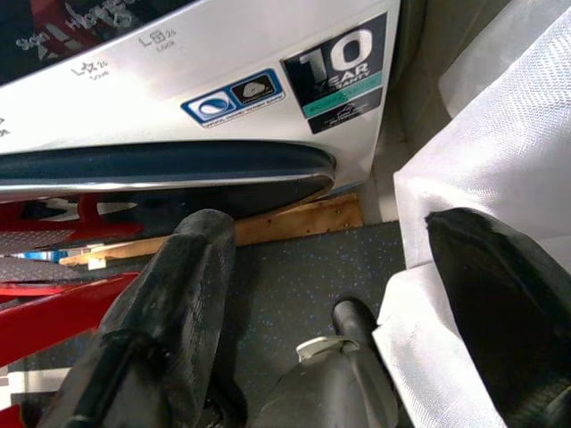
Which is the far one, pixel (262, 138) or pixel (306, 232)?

It's pixel (306, 232).

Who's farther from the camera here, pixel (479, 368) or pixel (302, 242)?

Farther: pixel (302, 242)

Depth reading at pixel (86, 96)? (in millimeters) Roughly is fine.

I'd estimate 148mm.

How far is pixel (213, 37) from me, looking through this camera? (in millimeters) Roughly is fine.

Maybe 136mm.

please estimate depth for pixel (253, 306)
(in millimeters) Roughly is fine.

Looks like 684mm.

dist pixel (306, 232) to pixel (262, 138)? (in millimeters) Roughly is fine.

Estimated: 502mm.

